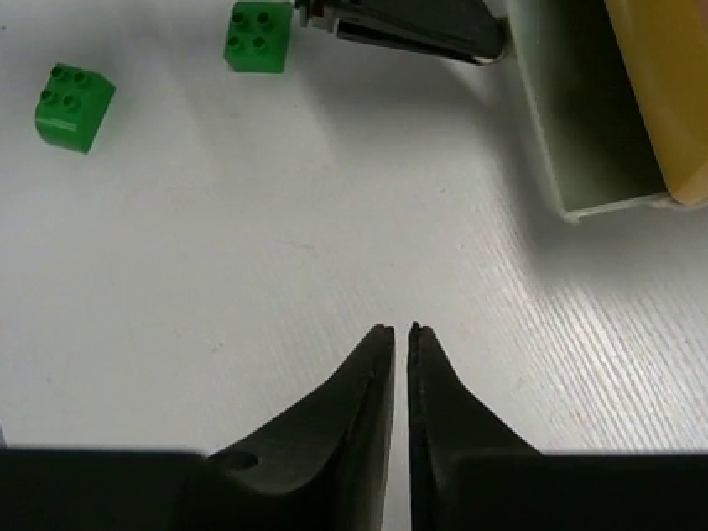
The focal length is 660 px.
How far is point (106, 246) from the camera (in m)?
0.397
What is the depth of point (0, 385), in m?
0.386
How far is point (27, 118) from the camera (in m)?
0.424
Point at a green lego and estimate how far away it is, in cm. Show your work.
Location: (78, 98)
Opposite edges: (55, 145), (87, 71)
Size in the image = √((87 − 55)² + (145 − 71)²) = 81 px
Real size ≈ 5.1 cm
Depth = focal length × real size ÷ size in the image = 660 × 5.1 ÷ 81 = 41.6 cm
